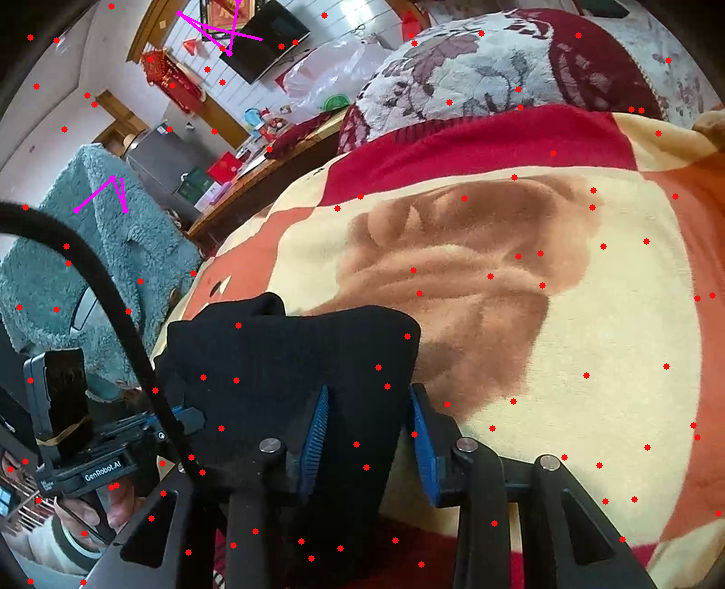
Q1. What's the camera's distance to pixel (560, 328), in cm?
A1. 10.1 cm

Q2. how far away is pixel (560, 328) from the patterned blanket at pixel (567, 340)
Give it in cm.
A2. 0.6 cm

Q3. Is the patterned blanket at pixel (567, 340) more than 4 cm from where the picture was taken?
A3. yes

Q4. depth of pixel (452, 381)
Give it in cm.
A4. 11.9 cm

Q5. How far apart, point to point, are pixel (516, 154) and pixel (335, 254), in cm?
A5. 17.5 cm

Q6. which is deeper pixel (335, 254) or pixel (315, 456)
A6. pixel (335, 254)

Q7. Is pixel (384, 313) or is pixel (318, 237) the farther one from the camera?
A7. pixel (318, 237)

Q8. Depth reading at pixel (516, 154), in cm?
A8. 17.5 cm

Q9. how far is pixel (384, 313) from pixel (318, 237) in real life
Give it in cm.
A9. 14.4 cm

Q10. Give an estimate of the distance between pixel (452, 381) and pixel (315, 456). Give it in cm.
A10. 6.8 cm

